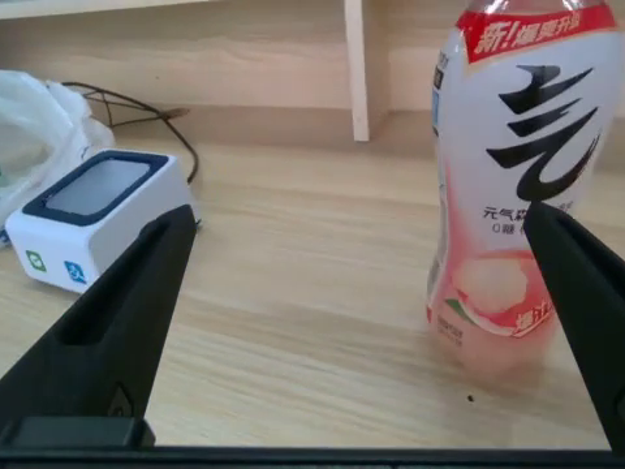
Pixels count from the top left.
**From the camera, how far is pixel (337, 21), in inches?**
21.4 in

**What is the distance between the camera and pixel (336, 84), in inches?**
23.4 in

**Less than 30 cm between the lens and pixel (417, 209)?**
no

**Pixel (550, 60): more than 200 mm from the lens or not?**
no

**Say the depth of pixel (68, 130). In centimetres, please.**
52.4 cm

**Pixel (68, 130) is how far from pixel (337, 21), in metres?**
0.357 m

